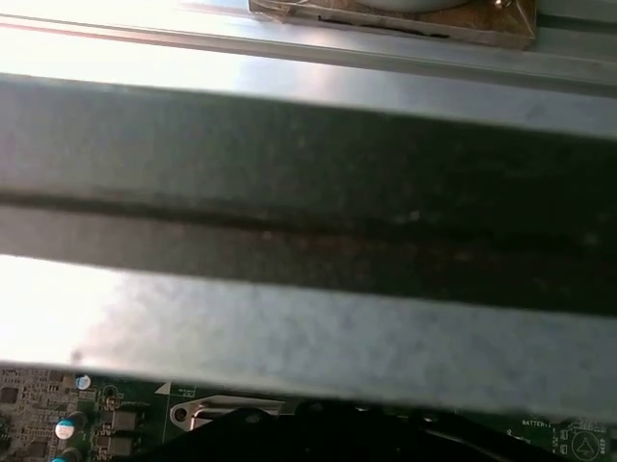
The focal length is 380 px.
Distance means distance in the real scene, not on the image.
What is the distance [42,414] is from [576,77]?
32.1 cm

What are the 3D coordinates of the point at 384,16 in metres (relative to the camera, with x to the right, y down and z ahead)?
(0.043, -0.120, 0.208)

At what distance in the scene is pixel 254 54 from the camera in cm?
21.4

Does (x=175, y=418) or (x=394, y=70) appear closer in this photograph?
(x=175, y=418)

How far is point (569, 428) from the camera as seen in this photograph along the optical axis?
0.164 meters

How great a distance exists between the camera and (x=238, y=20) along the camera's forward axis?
215mm

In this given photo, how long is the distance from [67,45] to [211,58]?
81 mm

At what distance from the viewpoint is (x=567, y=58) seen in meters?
0.218

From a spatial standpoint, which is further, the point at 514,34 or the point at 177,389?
the point at 514,34

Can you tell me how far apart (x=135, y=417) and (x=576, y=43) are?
302 mm

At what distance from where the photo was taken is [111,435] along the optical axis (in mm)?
160

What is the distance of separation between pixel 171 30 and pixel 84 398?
19.4 centimetres

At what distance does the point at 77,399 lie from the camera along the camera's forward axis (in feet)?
0.537

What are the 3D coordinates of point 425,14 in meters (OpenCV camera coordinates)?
(0.066, -0.122, 0.209)

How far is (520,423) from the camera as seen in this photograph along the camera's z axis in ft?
0.550

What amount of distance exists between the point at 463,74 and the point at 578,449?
0.640 feet

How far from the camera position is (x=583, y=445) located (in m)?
0.168

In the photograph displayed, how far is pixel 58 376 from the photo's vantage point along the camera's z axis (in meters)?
0.164

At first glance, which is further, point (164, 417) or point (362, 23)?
point (362, 23)

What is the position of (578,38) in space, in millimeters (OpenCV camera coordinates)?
(159, -115, 221)
